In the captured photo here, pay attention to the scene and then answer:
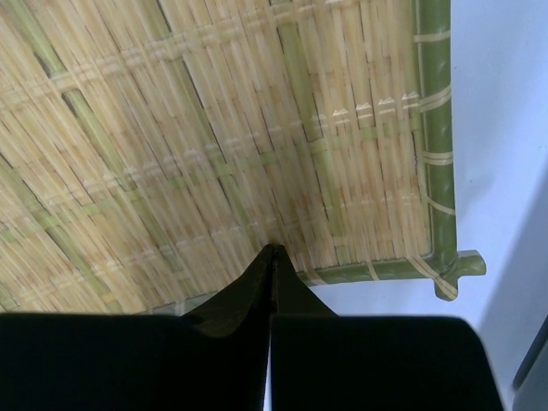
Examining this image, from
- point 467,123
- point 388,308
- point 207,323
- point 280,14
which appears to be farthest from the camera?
point 388,308

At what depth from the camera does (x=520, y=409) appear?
21.5 cm

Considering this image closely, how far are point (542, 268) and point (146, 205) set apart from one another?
180mm

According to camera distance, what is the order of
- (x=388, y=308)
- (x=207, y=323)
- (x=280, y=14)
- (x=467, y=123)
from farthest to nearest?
(x=388, y=308) → (x=467, y=123) → (x=280, y=14) → (x=207, y=323)

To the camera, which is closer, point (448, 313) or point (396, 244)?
point (396, 244)

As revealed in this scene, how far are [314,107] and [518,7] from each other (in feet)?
0.22

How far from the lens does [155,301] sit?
159mm

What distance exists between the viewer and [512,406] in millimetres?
226

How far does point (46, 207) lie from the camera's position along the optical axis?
135 millimetres

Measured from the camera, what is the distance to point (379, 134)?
12.3cm

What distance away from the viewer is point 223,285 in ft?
0.51

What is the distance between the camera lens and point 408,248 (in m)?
0.14

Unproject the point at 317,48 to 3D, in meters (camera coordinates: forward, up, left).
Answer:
(0.110, 0.048, -0.013)

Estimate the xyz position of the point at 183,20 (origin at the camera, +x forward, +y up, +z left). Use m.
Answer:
(0.106, 0.053, 0.026)

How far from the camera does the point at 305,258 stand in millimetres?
149

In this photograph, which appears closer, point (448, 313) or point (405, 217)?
point (405, 217)

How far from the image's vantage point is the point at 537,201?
0.477 feet

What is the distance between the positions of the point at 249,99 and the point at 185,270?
75 mm

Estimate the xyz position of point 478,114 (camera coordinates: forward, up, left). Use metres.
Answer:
(0.125, 0.032, -0.072)

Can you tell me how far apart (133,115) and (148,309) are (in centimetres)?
8.6

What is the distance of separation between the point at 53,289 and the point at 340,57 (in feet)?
0.47

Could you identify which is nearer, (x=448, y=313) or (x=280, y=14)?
(x=280, y=14)
